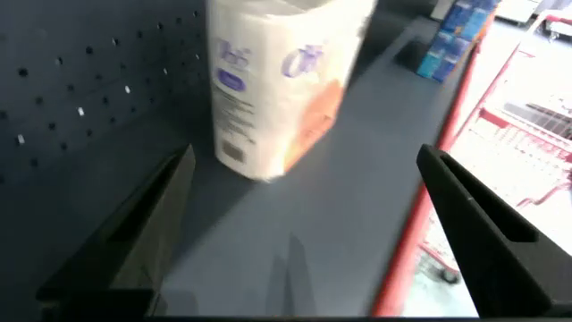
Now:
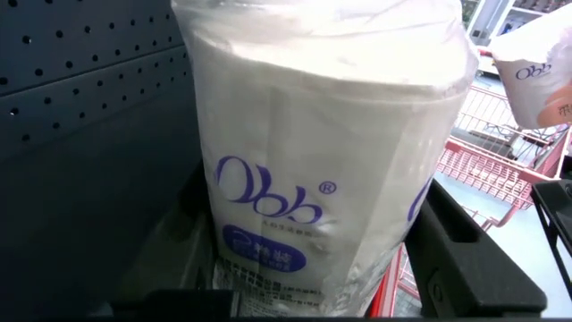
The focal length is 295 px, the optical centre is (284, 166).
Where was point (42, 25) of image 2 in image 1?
[170, 14]
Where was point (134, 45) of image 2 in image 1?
hidden
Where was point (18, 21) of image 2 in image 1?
[158, 14]
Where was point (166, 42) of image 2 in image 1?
hidden
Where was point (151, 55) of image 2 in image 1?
hidden
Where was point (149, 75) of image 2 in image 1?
hidden
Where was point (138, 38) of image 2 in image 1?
hidden
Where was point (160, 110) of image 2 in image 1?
hidden
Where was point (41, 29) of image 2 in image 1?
[169, 18]
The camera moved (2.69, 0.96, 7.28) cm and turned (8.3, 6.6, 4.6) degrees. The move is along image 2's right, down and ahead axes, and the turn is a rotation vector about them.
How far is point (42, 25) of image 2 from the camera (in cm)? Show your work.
Same point in image 1: (170, 14)
Lens distortion: small
Without the rotation = (170, 14) rotated by (-8.3, -6.6, -4.6) degrees = (127, 69)
Shift in x = 127 - 42 = 85 px
Pixels from centre = 127 - 284 = -157 px
Depth = (focal length * move right - pixels from centre * move ahead) / shift = (295 * 2.69 - (-157) * 7.28) / 85 = (793.55 - (-1142.96)) / 85 = 1936.51 / 85 = 22.8 cm
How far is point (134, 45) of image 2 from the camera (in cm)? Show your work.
Same point in image 1: hidden, so can't triangulate
Depth by eye ≈ 31.1 cm
